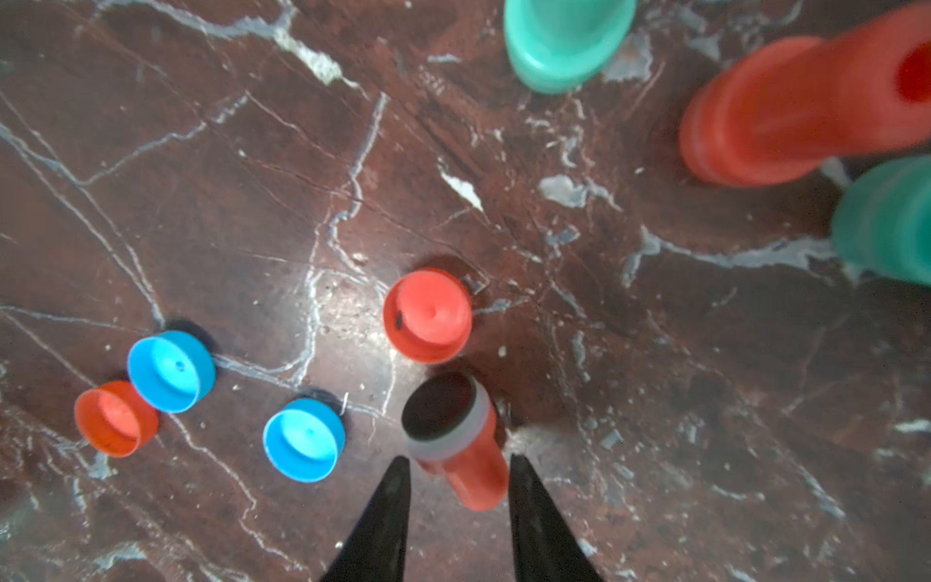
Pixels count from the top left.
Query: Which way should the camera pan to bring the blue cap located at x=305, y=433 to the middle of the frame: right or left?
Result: Left
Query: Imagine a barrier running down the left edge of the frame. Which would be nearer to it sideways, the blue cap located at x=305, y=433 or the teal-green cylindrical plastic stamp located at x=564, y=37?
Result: The blue cap
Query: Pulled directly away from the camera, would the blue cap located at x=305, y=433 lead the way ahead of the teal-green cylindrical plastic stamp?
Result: Yes
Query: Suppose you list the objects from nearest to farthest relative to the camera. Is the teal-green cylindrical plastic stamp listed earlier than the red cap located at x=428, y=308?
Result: Yes
